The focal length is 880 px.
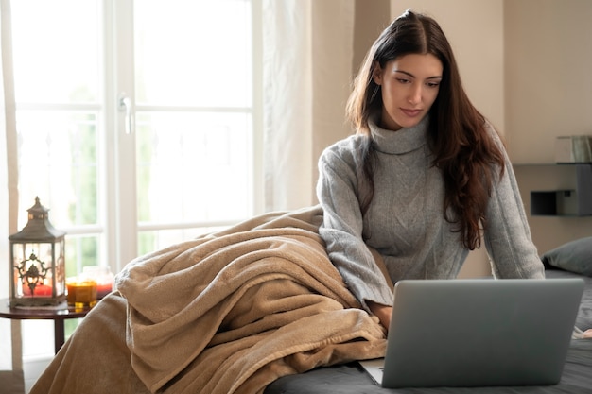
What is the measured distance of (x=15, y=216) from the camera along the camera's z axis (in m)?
3.01

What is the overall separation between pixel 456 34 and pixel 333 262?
2053 mm

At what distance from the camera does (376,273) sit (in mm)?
1950

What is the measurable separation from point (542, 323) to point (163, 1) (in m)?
2.47

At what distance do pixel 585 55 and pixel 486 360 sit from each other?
2469mm

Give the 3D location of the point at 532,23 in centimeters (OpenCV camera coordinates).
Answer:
(104, -76, 387)

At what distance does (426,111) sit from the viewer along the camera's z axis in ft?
6.98

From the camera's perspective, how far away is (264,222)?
2275 mm

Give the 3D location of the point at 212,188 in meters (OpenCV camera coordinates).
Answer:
(-0.35, -0.04, 3.70)

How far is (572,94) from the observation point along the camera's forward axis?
146 inches

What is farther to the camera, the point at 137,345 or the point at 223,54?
the point at 223,54

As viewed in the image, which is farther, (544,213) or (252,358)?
(544,213)

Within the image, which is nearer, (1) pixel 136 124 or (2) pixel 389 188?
(2) pixel 389 188

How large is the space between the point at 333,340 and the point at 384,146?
64cm

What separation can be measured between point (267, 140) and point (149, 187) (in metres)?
0.51

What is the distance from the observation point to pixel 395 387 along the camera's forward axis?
152cm

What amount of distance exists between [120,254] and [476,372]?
215 cm

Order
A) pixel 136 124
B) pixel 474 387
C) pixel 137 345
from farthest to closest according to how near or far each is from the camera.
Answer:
pixel 136 124 → pixel 137 345 → pixel 474 387

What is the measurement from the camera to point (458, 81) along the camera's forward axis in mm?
2096

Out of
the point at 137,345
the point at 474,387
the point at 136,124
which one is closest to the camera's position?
the point at 474,387

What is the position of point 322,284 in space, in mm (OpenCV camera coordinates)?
(58, 188, 1889)

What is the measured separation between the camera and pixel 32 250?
8.62 feet

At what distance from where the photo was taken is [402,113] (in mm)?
2119
